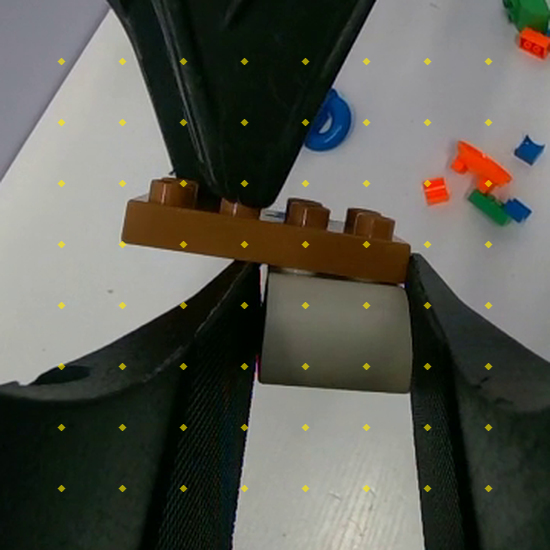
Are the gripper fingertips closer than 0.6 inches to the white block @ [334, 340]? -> No
